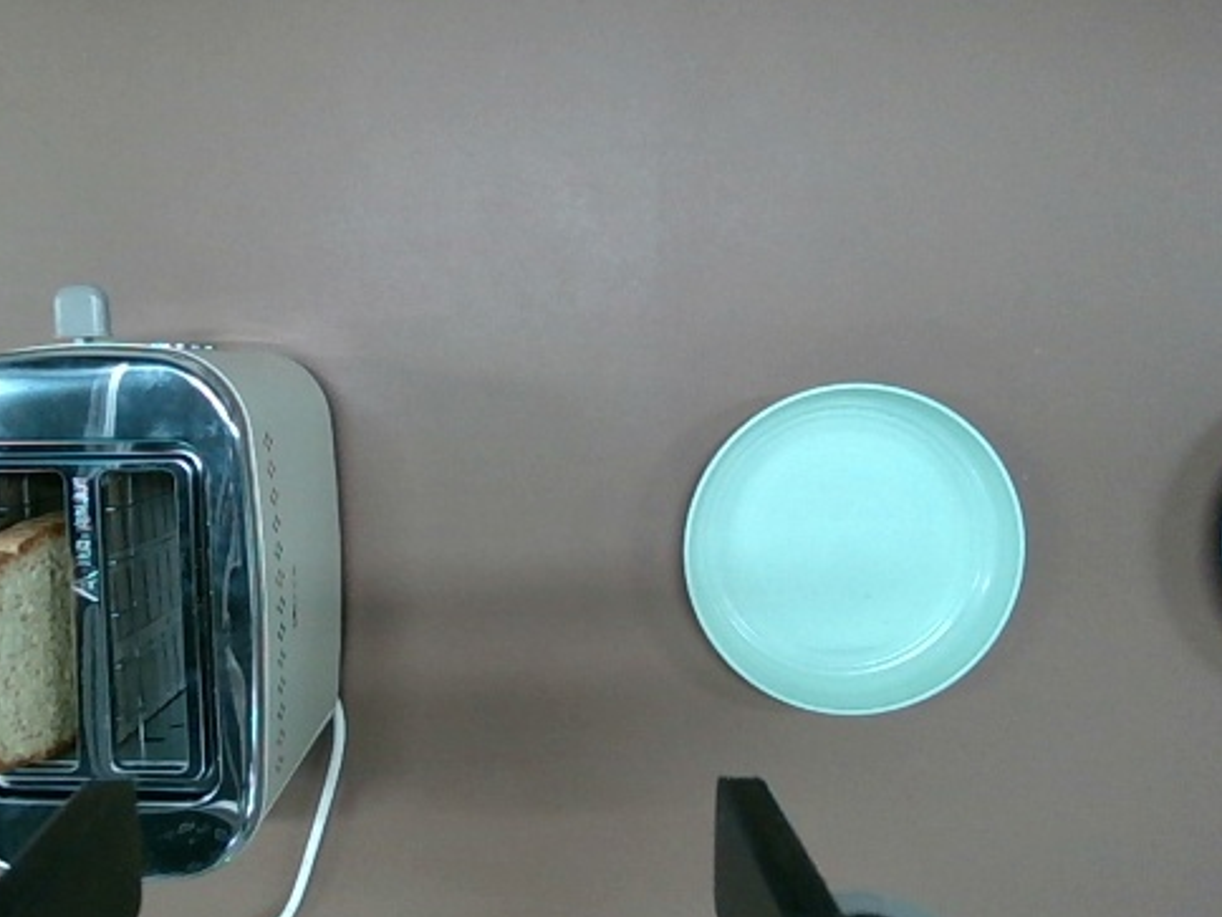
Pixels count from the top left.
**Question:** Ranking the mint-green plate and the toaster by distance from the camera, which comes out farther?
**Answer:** The mint-green plate.

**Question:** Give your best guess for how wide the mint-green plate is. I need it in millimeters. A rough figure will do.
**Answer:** Approximately 199 mm.

